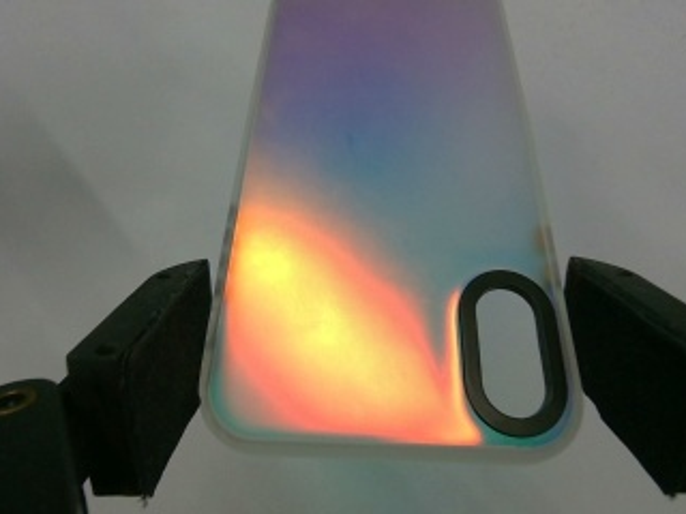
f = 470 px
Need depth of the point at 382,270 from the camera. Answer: ~9.1cm
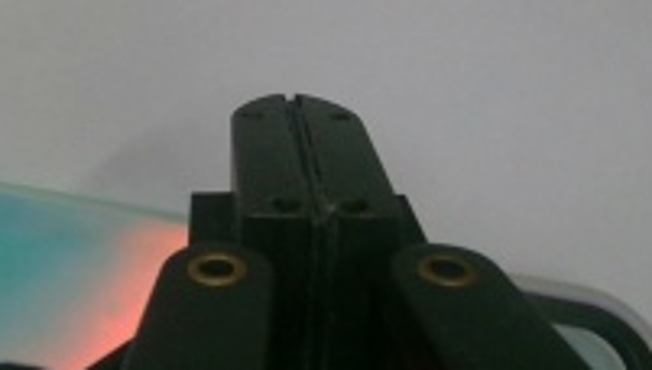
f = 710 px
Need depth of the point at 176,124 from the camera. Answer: ~13.0cm
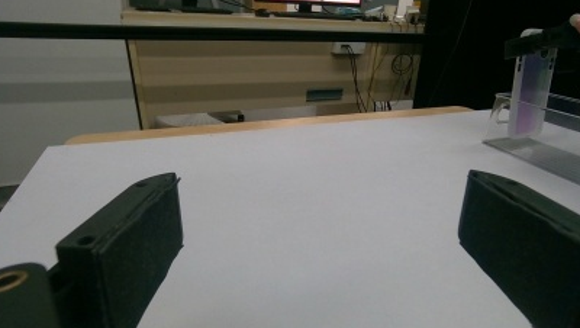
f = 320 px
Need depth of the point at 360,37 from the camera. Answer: ~125.1cm
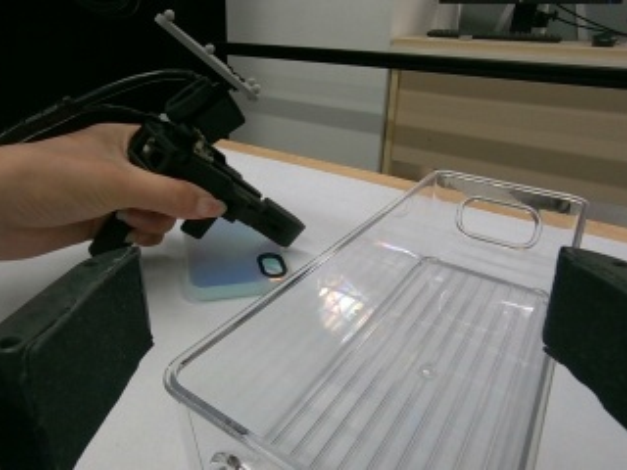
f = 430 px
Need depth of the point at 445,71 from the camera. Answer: ~108.7cm
